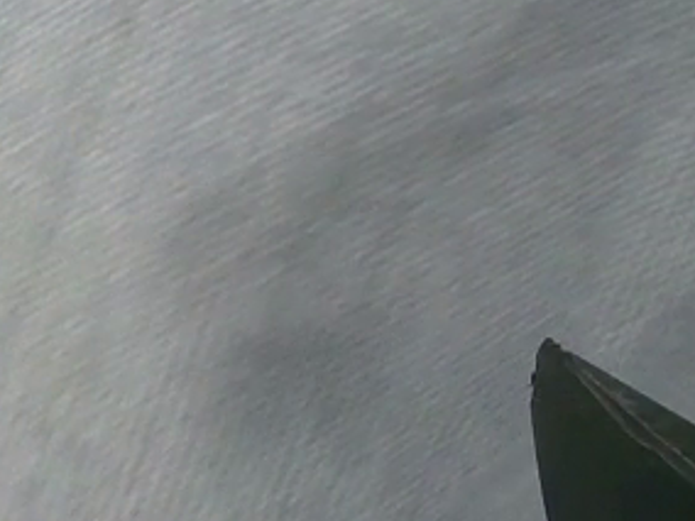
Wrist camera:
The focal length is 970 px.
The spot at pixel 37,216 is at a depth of 19.1 centimeters.
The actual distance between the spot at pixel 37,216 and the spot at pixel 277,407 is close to 6.2 centimeters.
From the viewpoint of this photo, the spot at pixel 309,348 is 19.0 centimeters away.
